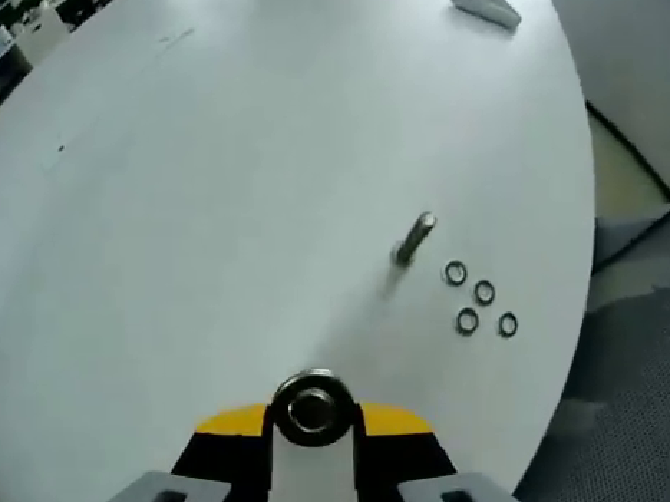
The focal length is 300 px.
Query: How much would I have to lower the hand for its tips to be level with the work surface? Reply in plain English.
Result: The tips are 65 millimetres up.
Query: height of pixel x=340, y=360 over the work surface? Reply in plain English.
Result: It's 0 millimetres up.
